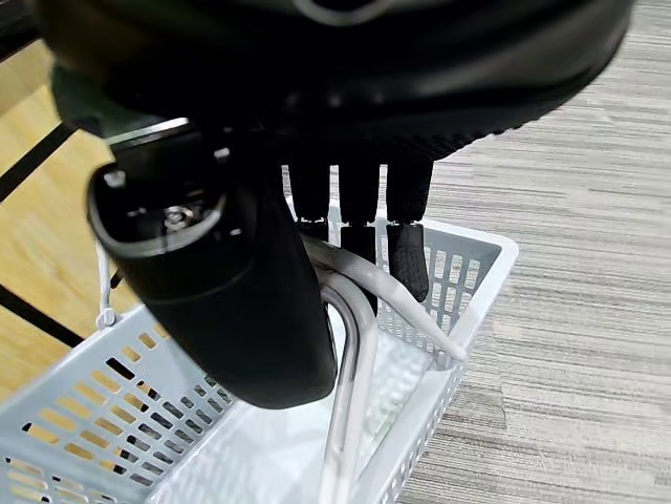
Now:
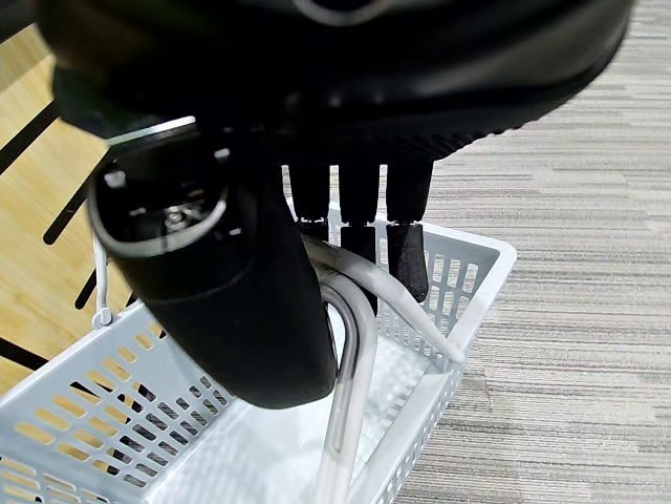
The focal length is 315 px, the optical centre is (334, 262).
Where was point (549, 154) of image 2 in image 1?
[585, 170]
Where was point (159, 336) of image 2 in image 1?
hidden
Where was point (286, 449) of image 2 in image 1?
[303, 446]
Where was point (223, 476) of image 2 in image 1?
[239, 465]
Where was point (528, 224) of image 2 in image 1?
[558, 239]
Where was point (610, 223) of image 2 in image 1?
[644, 246]
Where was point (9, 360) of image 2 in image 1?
[39, 330]
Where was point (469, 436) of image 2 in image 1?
[480, 450]
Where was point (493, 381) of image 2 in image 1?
[509, 397]
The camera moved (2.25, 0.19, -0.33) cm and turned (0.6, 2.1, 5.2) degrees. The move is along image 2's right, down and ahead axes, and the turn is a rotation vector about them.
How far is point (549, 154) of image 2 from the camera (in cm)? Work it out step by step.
In image 1: (585, 170)
Lens distortion: small
Corrected for the turn = (585, 170) rotated by (-0.6, -2.1, -5.2) degrees = (557, 155)
Parallax in x = 557 − 549 = 8 px, too small to triangulate
Depth by eye ≈ 96.5 cm
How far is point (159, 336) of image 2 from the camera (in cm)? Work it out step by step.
In image 1: hidden, so can't triangulate
Depth by eye ≈ 29.2 cm
